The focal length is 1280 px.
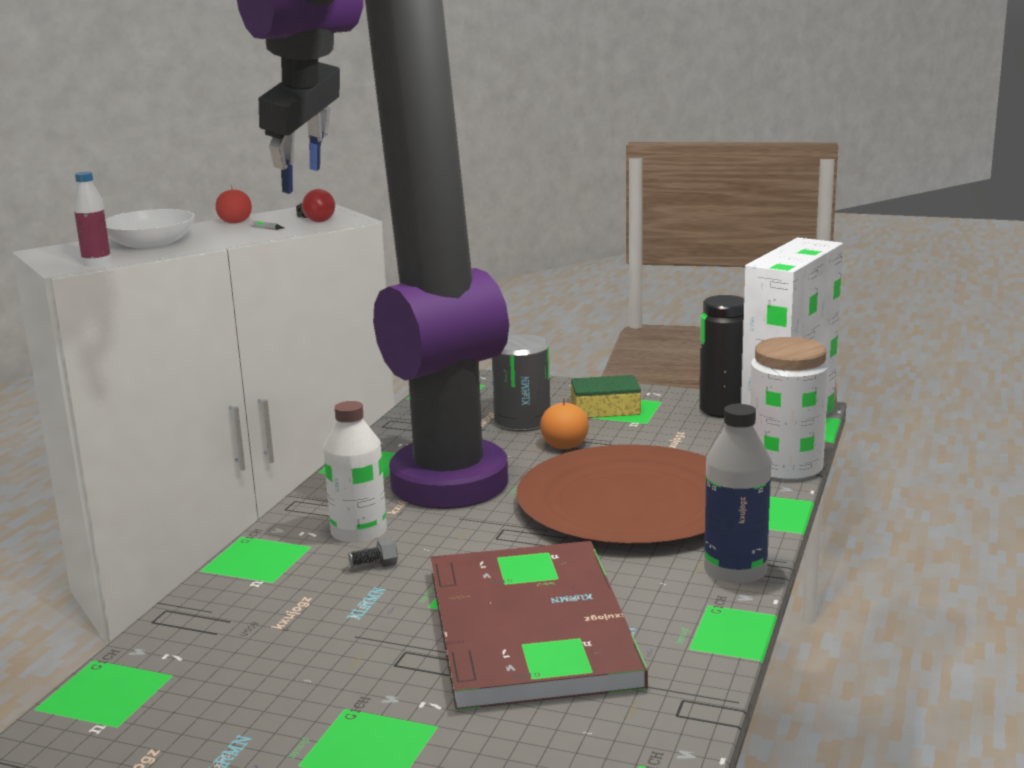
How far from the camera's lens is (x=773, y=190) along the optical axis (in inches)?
101.36

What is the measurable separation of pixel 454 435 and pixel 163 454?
1.155 metres

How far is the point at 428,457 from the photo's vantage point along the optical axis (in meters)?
1.454

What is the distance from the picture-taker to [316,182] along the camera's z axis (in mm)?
4318

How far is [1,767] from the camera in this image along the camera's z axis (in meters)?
1.025

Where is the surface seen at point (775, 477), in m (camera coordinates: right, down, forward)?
(0.304, 0.108, 1.477)

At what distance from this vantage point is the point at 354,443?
1.341m

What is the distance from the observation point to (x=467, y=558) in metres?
1.289

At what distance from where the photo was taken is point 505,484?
1.481m

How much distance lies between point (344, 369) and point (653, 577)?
1415 mm

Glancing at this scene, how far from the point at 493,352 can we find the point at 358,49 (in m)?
3.067

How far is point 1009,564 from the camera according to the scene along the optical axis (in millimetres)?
2646

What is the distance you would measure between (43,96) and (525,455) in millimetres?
2762

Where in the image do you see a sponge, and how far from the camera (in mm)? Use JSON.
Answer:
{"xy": [607, 395], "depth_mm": 1676}

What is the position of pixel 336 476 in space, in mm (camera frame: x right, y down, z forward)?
(-185, 98, 1350)

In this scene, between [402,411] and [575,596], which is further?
[402,411]

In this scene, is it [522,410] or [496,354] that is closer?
[496,354]

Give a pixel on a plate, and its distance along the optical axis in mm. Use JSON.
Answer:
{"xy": [619, 493], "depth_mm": 1456}

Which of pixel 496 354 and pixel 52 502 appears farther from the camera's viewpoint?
pixel 52 502
